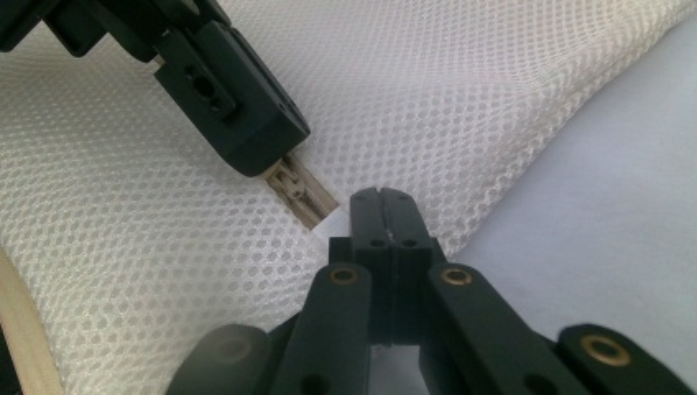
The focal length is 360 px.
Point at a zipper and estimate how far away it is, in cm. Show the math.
Position in the image: (293, 183)
Endpoints: (286, 203), (313, 178)
Span in the image = √((313 − 286)² + (203 − 178)²) = 37 px
Real span ≈ 1.0 cm
Distance from the camera = focal length × real span / span in the image = 360 × 1.0 / 37 = 9.7 cm
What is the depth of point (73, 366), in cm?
7.6
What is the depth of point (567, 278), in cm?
10.3
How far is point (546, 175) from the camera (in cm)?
12.0
